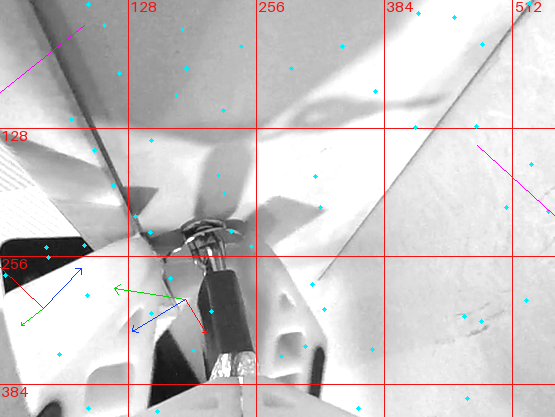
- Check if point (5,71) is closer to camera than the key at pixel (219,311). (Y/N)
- Y
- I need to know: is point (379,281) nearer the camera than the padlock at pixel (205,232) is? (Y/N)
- N
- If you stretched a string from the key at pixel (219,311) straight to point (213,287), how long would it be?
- 6mm
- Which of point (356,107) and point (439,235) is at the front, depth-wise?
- point (356,107)
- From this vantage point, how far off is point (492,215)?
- 99mm
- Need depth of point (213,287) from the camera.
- 111mm
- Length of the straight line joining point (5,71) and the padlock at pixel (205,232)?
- 71mm
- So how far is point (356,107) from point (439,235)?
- 44mm
